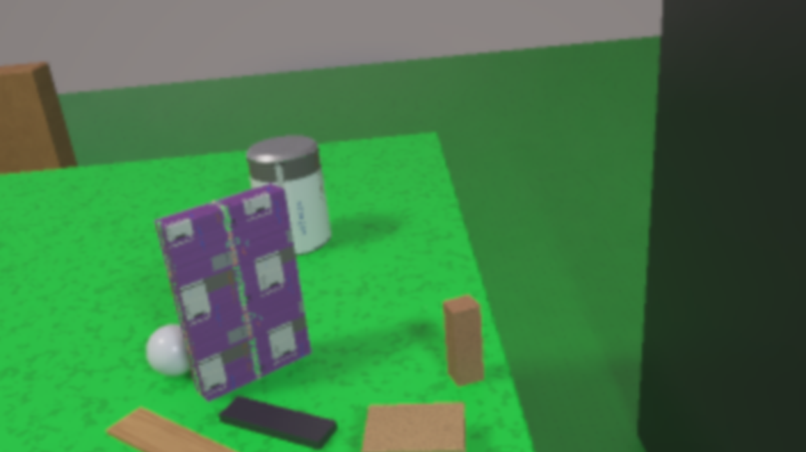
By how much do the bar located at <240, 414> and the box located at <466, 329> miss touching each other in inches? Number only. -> 3.7
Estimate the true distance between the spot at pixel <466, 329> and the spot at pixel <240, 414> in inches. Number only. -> 6.7
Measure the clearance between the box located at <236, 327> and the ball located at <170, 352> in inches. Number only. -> 0.7
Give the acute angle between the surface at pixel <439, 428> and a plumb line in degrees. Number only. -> 90
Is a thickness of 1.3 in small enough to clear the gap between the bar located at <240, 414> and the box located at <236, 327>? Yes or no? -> No
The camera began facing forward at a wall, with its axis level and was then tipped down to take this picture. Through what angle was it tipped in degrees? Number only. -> 23
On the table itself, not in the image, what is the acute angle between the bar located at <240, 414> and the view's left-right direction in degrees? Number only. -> 26
